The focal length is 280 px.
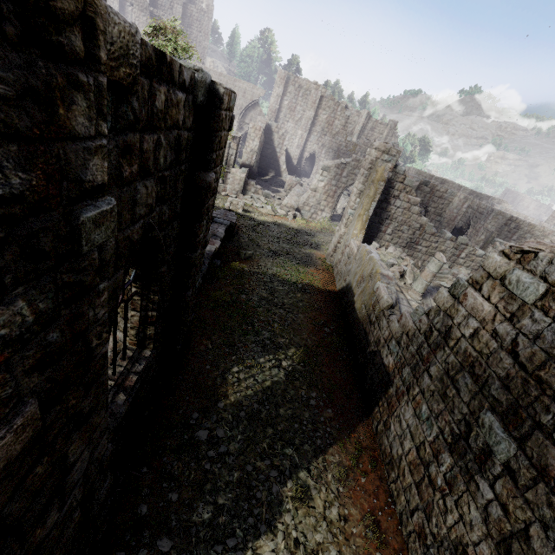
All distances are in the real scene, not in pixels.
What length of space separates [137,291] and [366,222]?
13.0 metres

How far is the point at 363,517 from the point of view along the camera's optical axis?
5.72 meters

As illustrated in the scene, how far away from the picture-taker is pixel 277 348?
9398mm

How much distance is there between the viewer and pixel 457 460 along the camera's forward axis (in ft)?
16.3

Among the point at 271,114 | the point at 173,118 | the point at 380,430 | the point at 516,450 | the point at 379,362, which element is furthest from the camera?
the point at 271,114

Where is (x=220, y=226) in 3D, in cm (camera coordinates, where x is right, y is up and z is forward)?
(-302, 270, 1475)

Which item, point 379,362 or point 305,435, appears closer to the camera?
point 305,435

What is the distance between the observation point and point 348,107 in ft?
152

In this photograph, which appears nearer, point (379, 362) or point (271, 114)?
point (379, 362)

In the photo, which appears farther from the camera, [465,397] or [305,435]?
[305,435]

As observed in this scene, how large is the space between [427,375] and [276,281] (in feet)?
27.2

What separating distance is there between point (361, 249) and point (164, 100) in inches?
435

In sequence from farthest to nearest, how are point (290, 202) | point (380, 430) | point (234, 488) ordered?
point (290, 202) > point (380, 430) > point (234, 488)

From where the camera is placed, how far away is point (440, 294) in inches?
262

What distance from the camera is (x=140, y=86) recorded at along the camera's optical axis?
2535mm

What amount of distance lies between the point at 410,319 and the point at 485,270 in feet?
7.60

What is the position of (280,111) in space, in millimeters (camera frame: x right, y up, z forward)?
(428, 23395, 39094)

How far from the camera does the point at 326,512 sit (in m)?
5.59

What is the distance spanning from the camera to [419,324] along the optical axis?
7090 millimetres

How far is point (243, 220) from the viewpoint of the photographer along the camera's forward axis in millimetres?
20125

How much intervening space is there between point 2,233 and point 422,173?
52228 millimetres

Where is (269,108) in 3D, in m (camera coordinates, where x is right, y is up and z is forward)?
(-1.15, 23.55, 38.75)

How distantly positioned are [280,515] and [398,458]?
2977 millimetres
